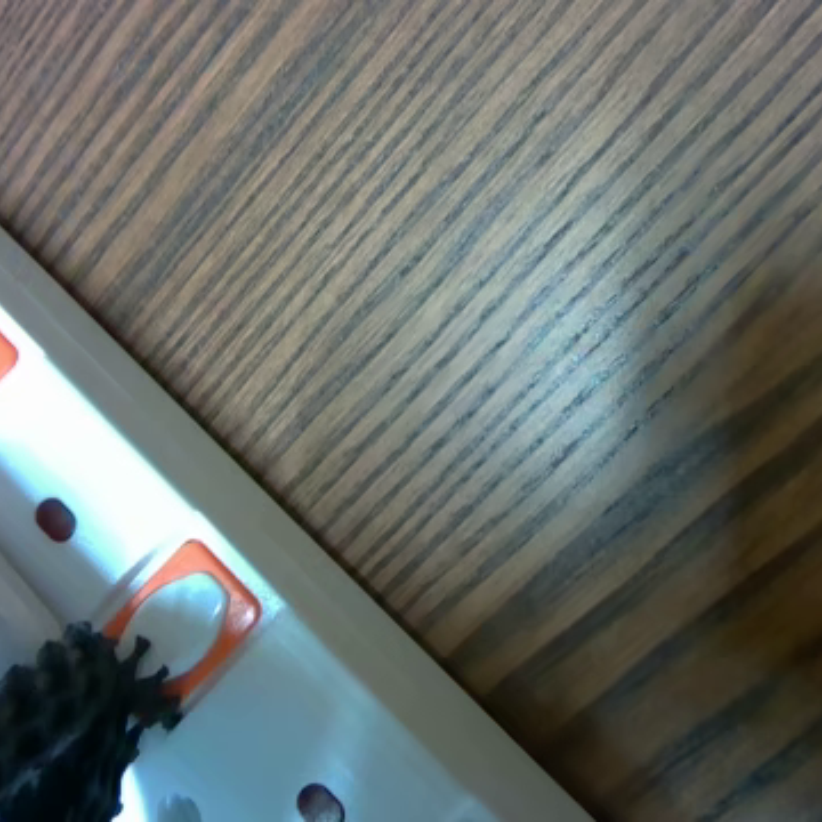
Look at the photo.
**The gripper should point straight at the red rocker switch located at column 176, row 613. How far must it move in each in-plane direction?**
To line the gripper up with the red rocker switch located at column 176, row 613, it should move 1.8 in left and 0.1 in up.

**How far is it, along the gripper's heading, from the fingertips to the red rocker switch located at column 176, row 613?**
Looking down the gripper's axis, the fingertips are behind the red rocker switch located at column 176, row 613 by 0.4 in.

